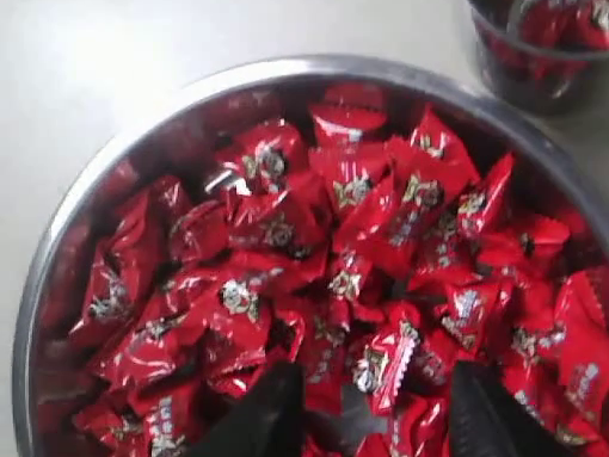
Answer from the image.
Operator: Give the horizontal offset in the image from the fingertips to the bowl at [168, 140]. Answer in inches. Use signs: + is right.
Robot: -3.1
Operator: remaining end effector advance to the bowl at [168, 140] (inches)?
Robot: 4.8
